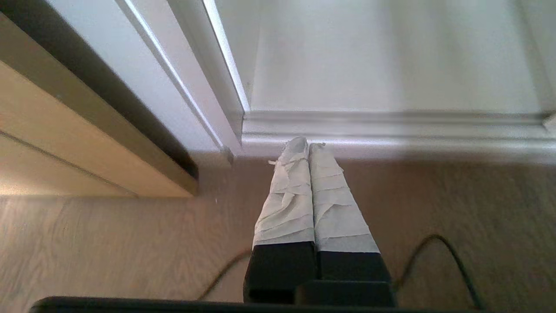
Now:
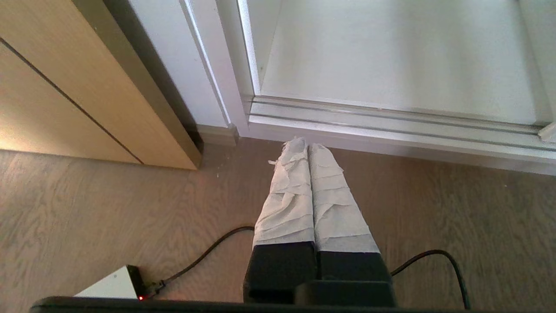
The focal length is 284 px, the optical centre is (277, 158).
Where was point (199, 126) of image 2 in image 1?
[190, 151]
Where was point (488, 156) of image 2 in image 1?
[492, 152]
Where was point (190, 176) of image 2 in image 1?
[188, 204]
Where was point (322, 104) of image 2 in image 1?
[315, 115]
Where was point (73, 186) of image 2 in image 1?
[71, 226]
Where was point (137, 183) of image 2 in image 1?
[135, 217]
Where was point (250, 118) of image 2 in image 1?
[242, 137]
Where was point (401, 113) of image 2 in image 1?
[397, 116]
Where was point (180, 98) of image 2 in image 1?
[166, 131]
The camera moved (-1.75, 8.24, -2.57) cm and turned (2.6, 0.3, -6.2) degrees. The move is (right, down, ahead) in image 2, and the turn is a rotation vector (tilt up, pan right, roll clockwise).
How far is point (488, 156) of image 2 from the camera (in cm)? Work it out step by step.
Match in image 1: (492, 152)
Lens distortion: small
With the camera's turn undone = (492, 152) rotated by (-2.6, -0.3, 6.2) degrees = (489, 188)
Shift in y = 188 - 156 = 32 px
Pixels from centre = 188 - 158 = 30 px
Depth = (focal length * move down - pixels from centre * move ahead) / shift = (284 * 8.24 - 30 * (-2.57)) / 32 = (2340.16 - (-77.1)) / 32 = 2417.26 / 32 = 75.5 cm
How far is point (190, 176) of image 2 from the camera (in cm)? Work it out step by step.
Match in image 1: (188, 204)
Lens distortion: small
With the camera's turn undone = (188, 204) rotated by (-2.6, -0.3, 6.2) degrees = (180, 207)
Shift in y = 207 - 176 = 31 px
Pixels from centre = 207 - 158 = 49 px
Depth = (focal length * move down - pixels from centre * move ahead) / shift = (284 * 8.24 - 49 * (-2.57)) / 31 = (2340.16 - (-125.93)) / 31 = 2466.09 / 31 = 79.6 cm
